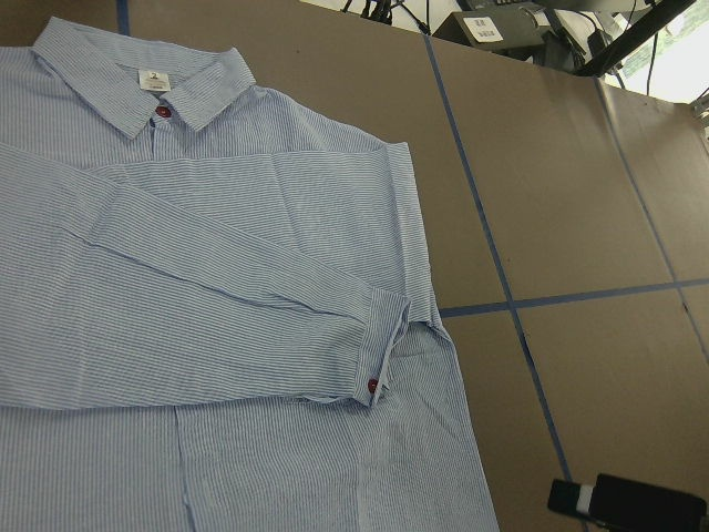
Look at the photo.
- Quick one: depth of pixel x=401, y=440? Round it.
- The distance from the camera to pixel x=401, y=440 is 0.46 m.
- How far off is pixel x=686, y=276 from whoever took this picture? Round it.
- Pixel x=686, y=276 has a depth from the camera of 0.86 m.
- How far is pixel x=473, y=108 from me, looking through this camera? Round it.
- From the look of it, pixel x=473, y=108 is 0.72 m from the camera.
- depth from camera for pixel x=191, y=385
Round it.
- Seen from the camera, pixel x=191, y=385 lies at a depth of 0.39 m.
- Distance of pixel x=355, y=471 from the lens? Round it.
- Looking through the camera, pixel x=355, y=471 is about 0.43 m away.
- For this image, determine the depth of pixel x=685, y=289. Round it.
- The camera's distance to pixel x=685, y=289 comes out to 0.84 m.
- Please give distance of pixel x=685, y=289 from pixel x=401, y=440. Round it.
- A string stretched from pixel x=685, y=289 to pixel x=401, y=440 would measure 0.64 m.
